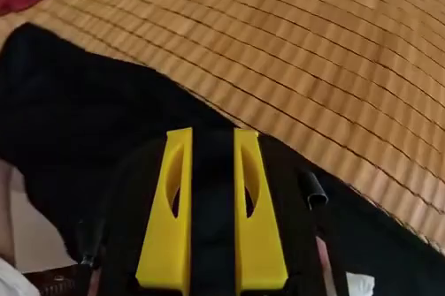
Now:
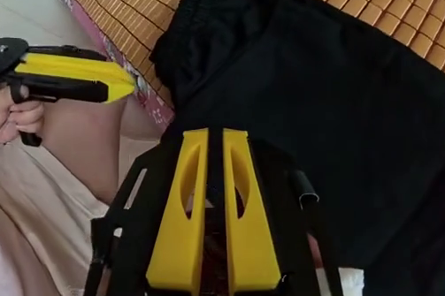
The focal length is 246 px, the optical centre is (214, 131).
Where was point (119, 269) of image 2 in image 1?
on the gripper
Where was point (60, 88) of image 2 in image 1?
moved
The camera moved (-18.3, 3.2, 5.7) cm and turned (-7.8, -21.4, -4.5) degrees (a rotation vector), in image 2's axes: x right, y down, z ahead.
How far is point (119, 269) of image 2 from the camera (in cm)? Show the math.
Match in image 1: it moves with the camera, so can't triangulate
Depth ≈ 5.9 cm
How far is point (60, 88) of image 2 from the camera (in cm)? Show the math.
Match in image 1: it moved, so can't triangulate
Depth ≈ 18.1 cm
